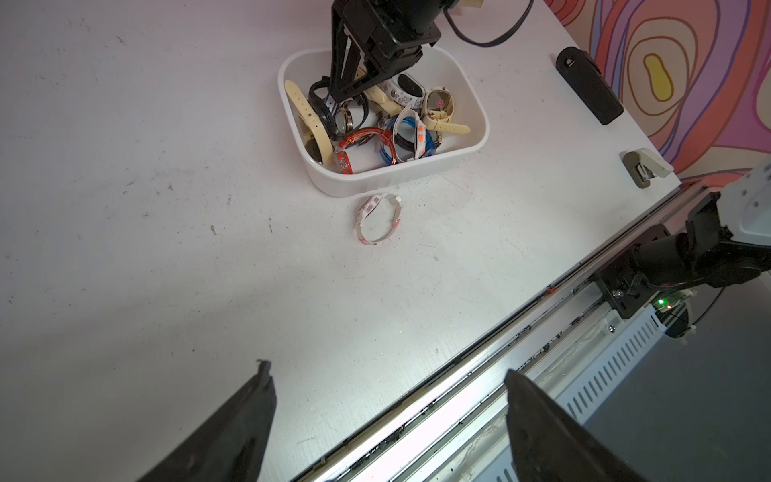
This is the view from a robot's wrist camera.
Measure the sideways offset of the box located at x=396, y=177 from the jaws.
Right: 1.3 cm.
Along the line the hand is pointing, how far ahead of the fingertips does the box located at x=396, y=177 lie?
26.3 cm.
